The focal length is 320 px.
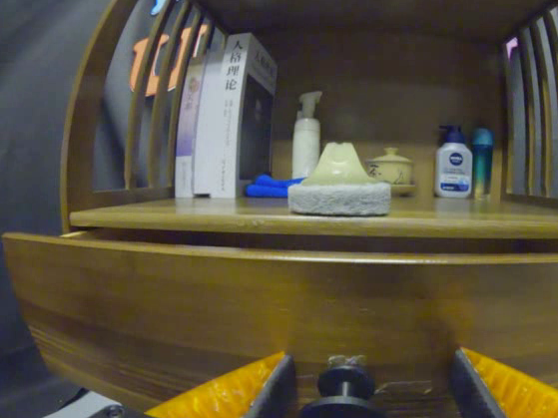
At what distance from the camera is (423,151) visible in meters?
0.498

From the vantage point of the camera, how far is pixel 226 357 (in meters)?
0.153

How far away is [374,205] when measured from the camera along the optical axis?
8.07 inches

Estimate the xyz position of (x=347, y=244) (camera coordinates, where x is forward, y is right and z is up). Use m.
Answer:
(0.206, 0.045, -0.027)

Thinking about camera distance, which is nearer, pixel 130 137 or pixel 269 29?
pixel 130 137

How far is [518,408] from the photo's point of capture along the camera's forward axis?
0.064 metres

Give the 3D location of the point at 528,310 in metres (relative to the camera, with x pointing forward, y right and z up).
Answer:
(0.111, 0.116, -0.056)

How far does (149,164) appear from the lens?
0.404m

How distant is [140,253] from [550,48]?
536 mm

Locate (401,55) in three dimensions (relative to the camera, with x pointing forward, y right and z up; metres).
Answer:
(0.494, 0.198, 0.330)

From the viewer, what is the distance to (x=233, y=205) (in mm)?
317

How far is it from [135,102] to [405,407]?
0.436 meters

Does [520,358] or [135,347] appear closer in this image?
[520,358]

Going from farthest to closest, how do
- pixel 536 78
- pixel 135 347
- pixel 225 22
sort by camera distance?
1. pixel 225 22
2. pixel 536 78
3. pixel 135 347

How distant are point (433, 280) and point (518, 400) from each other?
70mm

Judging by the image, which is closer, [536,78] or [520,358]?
[520,358]

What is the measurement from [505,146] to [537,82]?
0.513ft

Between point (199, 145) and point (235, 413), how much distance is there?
1.280 feet

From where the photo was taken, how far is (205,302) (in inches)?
5.95

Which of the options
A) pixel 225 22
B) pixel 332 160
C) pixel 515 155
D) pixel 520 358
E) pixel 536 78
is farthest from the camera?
pixel 225 22

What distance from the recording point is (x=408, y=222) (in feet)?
0.635

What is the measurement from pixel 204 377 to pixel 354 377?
9.0 cm

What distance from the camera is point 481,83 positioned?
459 millimetres
